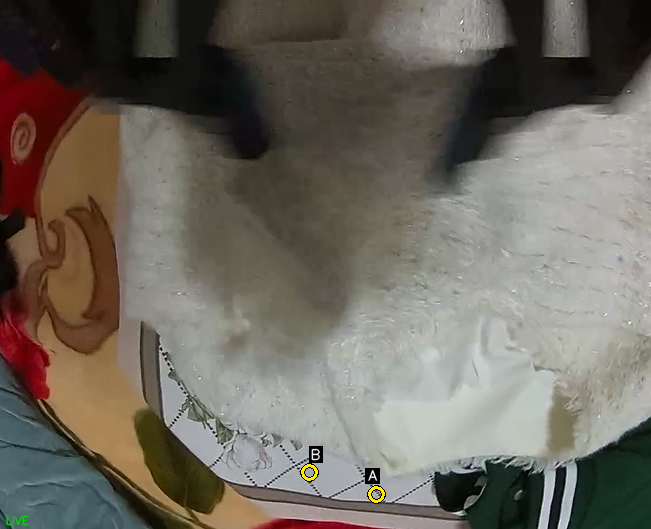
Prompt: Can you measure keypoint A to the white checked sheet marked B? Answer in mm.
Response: 75

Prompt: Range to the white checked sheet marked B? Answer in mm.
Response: 295

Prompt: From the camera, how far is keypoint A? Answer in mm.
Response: 293

